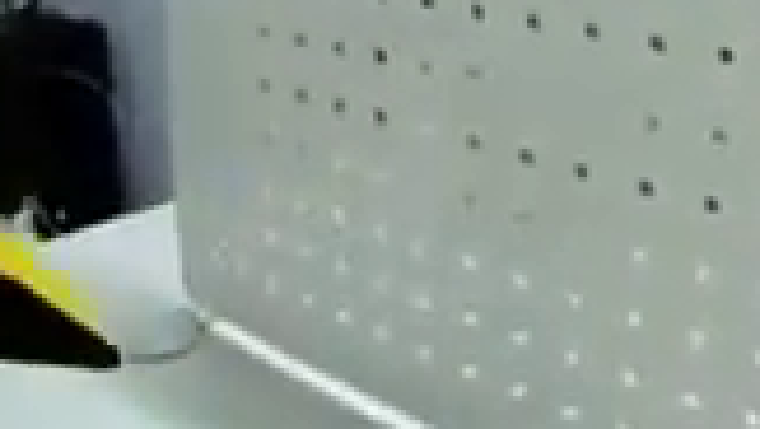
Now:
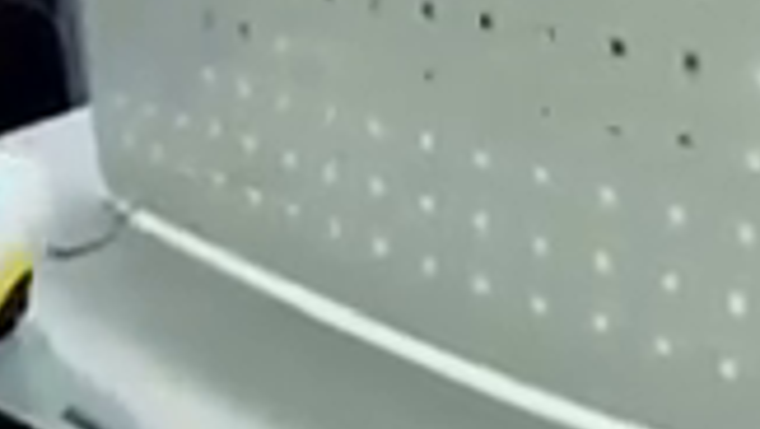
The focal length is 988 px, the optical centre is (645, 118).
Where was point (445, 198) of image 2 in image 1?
[493, 317]
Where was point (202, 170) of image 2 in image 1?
[284, 284]
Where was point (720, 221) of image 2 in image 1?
out of view
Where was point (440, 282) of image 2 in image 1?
[496, 394]
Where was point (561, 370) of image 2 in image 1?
out of view
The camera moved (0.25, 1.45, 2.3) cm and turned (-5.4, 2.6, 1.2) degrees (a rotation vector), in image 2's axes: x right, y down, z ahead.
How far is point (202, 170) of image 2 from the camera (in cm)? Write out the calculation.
Match in image 1: (284, 284)
Lens distortion: too large to triangulate
Depth ≈ 44.0 cm
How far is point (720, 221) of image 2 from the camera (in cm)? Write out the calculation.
Match in image 1: out of view, so can't triangulate
Depth ≈ 31.7 cm
